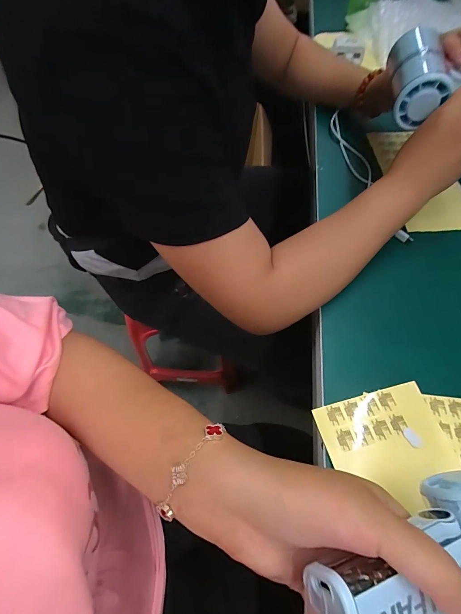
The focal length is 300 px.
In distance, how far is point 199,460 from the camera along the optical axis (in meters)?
0.156

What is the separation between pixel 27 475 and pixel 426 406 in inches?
12.48

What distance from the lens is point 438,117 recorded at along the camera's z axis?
319 mm

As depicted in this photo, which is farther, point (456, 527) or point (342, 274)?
point (342, 274)

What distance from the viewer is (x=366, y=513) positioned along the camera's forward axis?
13.3cm

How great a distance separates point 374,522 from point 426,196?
33.1cm

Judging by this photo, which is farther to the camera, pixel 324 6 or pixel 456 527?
pixel 324 6

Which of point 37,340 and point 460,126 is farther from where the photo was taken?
point 460,126

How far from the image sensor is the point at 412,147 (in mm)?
334

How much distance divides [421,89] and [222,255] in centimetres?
28.1

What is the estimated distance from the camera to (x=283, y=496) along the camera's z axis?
13.9 cm

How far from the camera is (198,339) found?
58.2cm

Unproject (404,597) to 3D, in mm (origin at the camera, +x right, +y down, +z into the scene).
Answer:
(75, 126, 128)

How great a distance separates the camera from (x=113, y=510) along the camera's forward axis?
11.55 inches

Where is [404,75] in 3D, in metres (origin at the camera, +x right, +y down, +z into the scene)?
(0.185, -0.246, 0.328)

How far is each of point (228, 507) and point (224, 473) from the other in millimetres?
15

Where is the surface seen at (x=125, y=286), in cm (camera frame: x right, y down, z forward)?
(-18.2, -3.4, 52.5)

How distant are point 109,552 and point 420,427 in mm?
304

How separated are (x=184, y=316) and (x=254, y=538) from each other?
43.9 centimetres

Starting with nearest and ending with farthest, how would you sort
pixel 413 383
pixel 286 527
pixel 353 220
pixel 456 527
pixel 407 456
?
1. pixel 286 527
2. pixel 456 527
3. pixel 407 456
4. pixel 413 383
5. pixel 353 220

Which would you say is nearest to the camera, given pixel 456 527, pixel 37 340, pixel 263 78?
pixel 456 527

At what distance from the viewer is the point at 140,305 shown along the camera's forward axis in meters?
0.551

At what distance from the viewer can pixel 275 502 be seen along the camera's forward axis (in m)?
0.139
